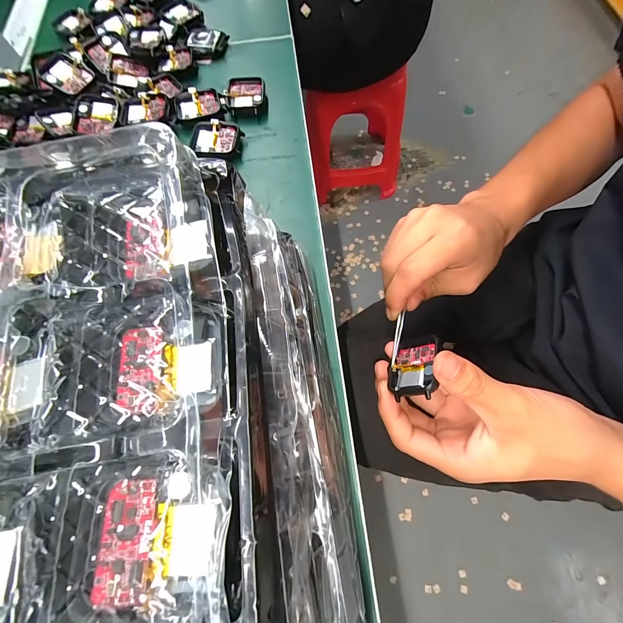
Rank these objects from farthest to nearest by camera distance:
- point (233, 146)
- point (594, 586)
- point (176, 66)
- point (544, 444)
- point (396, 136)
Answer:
point (396, 136), point (594, 586), point (176, 66), point (233, 146), point (544, 444)

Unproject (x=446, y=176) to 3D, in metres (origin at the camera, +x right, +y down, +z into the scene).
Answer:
(0.551, -0.551, 1.198)

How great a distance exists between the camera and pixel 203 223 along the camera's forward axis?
0.394 feet

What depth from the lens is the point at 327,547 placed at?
0.119 m

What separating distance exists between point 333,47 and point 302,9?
4.07 inches

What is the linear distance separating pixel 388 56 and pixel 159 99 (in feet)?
2.420

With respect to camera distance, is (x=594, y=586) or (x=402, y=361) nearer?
(x=402, y=361)

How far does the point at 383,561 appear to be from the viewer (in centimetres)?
73.5

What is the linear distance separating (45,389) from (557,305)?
395mm

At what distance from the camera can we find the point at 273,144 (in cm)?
27.4

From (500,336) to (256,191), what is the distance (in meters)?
0.310

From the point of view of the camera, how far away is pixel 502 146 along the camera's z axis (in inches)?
48.99

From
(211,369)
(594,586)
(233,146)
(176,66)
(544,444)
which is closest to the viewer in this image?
(211,369)

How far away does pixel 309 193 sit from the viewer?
10.04 inches

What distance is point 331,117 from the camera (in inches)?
34.06

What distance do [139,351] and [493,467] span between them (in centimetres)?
20.8

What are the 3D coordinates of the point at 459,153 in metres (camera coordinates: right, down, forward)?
(0.627, -0.668, 1.239)

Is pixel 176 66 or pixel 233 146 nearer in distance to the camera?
pixel 233 146

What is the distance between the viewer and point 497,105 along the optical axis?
4.520 ft

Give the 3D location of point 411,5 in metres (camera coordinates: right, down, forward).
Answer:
(0.215, -0.657, 0.630)

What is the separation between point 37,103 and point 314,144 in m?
0.798

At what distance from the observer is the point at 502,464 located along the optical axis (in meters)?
0.180

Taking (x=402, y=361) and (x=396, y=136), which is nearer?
(x=402, y=361)
